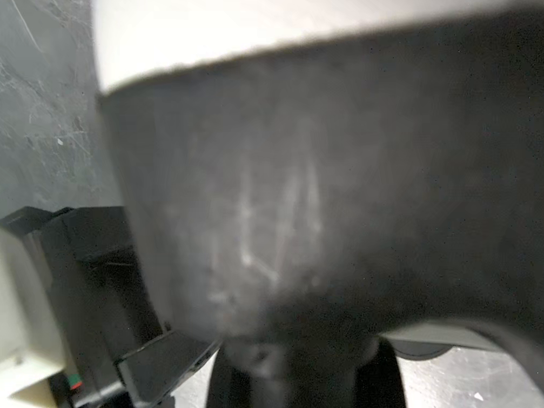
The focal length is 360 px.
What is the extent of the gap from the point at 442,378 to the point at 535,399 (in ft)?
0.189

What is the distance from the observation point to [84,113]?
0.990 ft

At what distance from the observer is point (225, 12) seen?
47 mm

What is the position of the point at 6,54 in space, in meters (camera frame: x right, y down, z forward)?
(-0.213, -0.111, 0.321)

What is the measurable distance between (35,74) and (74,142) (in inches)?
2.34

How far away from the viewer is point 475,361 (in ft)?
0.734

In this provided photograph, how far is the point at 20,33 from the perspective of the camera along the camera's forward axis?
1.033 feet

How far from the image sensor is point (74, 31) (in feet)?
0.982

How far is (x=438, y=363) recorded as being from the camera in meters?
0.231

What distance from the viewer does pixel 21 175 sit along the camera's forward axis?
1.069 ft

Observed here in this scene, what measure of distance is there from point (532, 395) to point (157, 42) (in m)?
0.281

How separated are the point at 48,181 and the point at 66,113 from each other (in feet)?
0.184

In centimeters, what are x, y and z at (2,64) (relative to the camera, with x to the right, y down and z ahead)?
(-21.8, -10.4, 32.3)

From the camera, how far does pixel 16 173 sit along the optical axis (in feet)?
1.074

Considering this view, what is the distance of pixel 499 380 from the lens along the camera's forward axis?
22.0cm

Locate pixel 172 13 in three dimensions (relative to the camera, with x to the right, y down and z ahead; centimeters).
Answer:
(-1.2, -2.2, 4.8)
